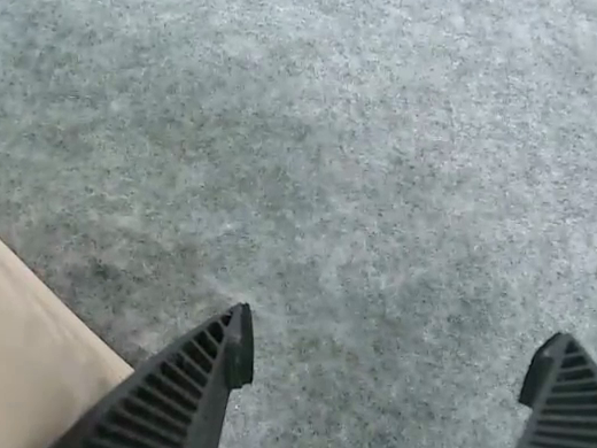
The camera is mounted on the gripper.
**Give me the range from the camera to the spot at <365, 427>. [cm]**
16.9 cm.

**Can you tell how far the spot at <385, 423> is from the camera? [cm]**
17.0 cm.

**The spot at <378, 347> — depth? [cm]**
17.8 cm.

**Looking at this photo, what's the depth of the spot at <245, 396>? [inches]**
6.5 in.

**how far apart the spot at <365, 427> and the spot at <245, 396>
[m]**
0.040 m.

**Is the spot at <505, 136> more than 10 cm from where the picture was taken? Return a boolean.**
True

